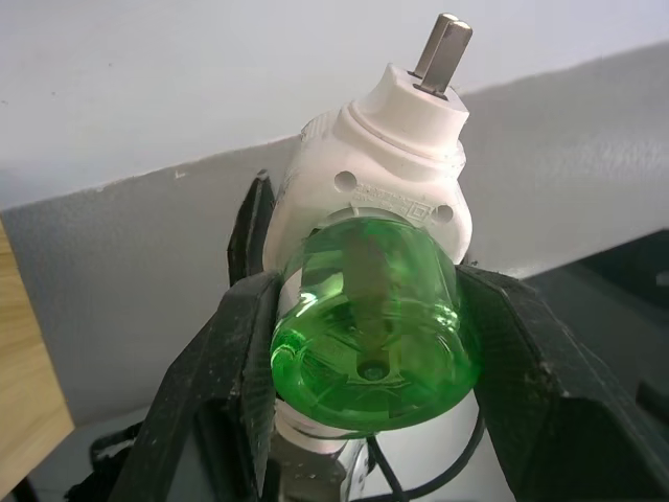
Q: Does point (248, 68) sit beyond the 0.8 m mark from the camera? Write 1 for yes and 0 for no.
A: 0
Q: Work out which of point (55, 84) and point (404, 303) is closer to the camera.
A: point (404, 303)
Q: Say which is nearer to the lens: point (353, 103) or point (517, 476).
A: point (517, 476)
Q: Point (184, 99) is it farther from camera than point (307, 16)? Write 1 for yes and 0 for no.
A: 1
